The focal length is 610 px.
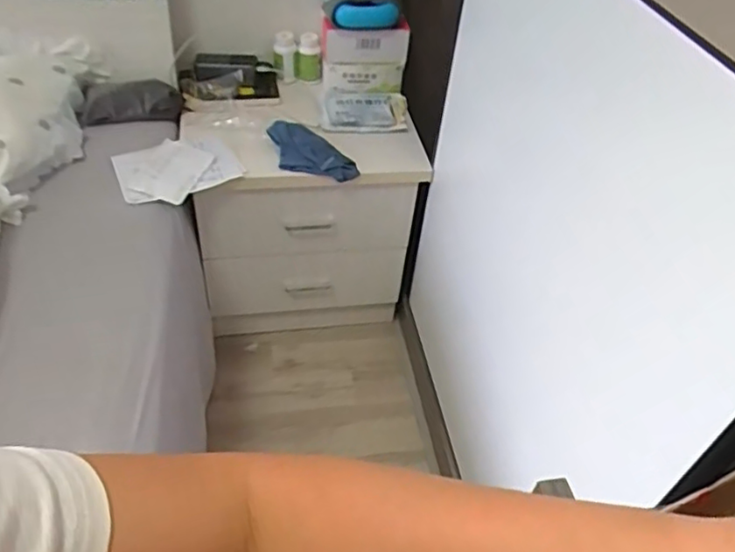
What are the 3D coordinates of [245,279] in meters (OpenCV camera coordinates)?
(-0.266, 0.007, 1.321)

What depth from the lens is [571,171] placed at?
49.25 inches

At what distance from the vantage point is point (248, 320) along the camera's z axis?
56.33 inches

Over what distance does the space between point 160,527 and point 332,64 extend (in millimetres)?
1161

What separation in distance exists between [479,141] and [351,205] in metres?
0.282

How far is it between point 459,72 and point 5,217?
789 mm

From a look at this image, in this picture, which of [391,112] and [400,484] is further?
[391,112]

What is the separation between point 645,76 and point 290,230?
745 millimetres

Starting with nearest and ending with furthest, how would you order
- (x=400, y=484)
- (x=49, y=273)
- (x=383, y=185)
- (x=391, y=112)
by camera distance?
1. (x=400, y=484)
2. (x=49, y=273)
3. (x=383, y=185)
4. (x=391, y=112)

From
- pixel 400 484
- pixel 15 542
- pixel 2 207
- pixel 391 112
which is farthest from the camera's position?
pixel 391 112

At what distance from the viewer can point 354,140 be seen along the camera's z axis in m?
1.266

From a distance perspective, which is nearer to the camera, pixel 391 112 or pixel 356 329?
pixel 391 112

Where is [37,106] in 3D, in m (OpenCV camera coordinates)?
(-0.554, -0.284, 1.013)

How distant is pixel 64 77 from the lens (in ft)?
3.502

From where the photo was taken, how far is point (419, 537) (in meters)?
0.268

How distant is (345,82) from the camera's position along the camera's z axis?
4.311ft

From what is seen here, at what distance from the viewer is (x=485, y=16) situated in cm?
101.3

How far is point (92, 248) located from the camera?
1063mm

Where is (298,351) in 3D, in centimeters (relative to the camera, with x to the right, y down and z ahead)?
(-16.3, 18.0, 144.4)

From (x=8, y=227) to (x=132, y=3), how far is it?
461 millimetres

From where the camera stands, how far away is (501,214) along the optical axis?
131.5 cm

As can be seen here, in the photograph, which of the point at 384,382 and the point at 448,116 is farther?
the point at 384,382

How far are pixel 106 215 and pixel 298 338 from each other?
61.2cm
